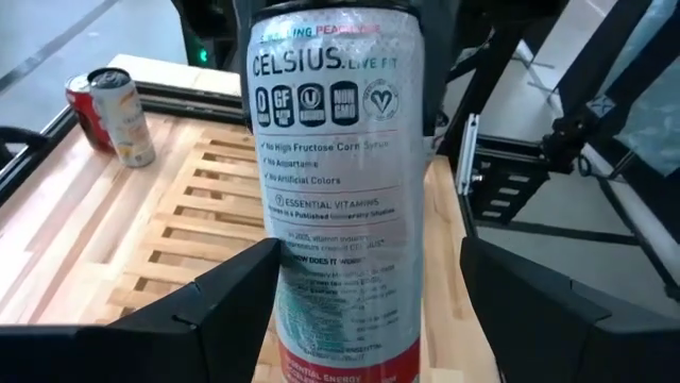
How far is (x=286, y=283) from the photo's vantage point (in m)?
0.11

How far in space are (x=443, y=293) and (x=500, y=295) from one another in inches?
18.44

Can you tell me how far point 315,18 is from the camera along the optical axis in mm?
90

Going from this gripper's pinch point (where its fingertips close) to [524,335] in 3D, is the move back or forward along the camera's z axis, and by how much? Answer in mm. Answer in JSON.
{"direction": "back", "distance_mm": 33}

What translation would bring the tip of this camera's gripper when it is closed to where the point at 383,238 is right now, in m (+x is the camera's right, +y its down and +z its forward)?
(0.002, -0.006, -0.005)

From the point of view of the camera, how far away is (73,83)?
0.52 meters

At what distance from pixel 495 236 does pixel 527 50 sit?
2444mm

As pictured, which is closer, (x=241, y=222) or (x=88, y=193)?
(x=241, y=222)

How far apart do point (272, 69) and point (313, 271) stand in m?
0.06

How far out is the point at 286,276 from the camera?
11.0 cm

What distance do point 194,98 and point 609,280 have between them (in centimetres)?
196.9

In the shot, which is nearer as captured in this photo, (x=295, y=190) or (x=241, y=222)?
(x=295, y=190)

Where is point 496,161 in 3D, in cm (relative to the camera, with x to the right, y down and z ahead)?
(33.2, -7.1, 73.8)

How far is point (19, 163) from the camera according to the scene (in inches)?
21.14

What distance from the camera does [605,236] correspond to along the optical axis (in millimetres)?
1854

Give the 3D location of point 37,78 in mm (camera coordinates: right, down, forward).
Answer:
(-1777, -677, 1990)

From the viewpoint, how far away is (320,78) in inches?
3.57

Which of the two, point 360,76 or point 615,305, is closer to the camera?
point 615,305

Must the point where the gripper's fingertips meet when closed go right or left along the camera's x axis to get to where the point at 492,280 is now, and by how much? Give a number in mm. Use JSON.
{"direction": "right", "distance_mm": 28}

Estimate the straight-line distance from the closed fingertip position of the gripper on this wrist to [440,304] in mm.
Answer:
443

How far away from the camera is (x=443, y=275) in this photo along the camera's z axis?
541 millimetres

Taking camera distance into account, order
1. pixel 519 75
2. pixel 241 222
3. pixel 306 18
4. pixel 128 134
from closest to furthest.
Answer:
1. pixel 306 18
2. pixel 241 222
3. pixel 128 134
4. pixel 519 75

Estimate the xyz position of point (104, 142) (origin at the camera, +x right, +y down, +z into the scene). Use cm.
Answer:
(-39.9, -8.8, 57.4)

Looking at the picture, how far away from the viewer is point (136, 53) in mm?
2306

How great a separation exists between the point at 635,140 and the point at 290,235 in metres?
2.61

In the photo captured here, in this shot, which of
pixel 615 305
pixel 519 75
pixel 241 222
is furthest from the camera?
pixel 519 75

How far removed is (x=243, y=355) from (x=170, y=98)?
747 millimetres
